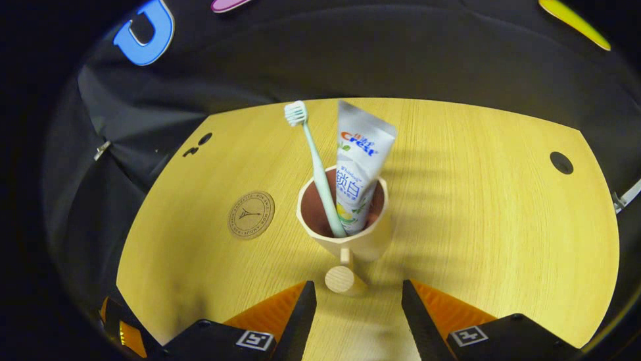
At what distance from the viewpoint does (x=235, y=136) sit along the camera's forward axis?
0.511 m

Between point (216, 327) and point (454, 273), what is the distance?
226mm

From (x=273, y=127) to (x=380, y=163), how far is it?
0.389 m

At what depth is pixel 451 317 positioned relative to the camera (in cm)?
7.1

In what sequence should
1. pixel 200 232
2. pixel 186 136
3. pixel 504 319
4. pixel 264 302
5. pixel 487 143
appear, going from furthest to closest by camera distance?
pixel 186 136, pixel 200 232, pixel 487 143, pixel 264 302, pixel 504 319

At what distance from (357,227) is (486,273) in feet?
0.533

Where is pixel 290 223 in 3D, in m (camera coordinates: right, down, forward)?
(-0.043, 0.067, 0.289)

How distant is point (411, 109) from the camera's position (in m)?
0.363

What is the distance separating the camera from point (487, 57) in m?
0.207

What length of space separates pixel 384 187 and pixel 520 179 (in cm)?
23.6

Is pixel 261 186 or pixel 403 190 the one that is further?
pixel 261 186

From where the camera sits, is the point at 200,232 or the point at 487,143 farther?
the point at 200,232

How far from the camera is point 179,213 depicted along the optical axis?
402mm

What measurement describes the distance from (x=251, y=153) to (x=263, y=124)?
113 millimetres

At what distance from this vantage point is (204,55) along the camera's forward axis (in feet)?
1.163

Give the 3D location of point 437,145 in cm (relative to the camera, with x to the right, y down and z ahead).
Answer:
(18.1, -6.5, 29.1)

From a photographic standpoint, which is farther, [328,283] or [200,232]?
[200,232]

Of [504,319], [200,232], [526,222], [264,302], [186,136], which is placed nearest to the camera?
[504,319]

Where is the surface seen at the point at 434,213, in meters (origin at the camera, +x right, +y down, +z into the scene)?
(0.138, 0.045, 0.228)

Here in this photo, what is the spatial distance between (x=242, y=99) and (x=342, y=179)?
1.693 ft

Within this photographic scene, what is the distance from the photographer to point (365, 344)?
0.157 m

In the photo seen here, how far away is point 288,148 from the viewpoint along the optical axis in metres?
0.399

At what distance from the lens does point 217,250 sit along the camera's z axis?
0.993 ft
